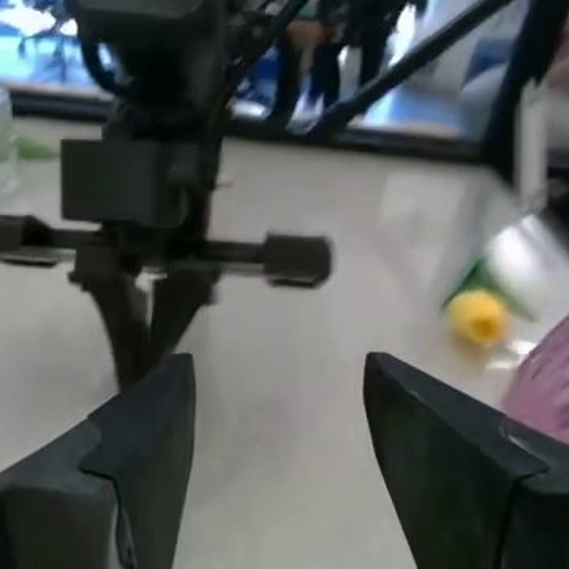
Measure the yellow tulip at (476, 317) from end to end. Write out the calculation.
Physical span ≈ 3.5 cm
Endpoints: (466, 339), (489, 292)
Apparent span = sqrt((489 - 466)^2 + (339 - 292)^2) = 52 px
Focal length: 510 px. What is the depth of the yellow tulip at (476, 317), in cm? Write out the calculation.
Depth = focal length * physical span / apparent span = 510 * 3.5 / 52 = 34.3 cm
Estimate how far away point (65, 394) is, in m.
0.282
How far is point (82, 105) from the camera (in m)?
0.645
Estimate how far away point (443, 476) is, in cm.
7.4
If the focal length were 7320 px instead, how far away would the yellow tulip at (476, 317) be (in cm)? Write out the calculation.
Depth = focal length * physical span / apparent span = 7320 * 3.5 / 52 = 492.7 cm
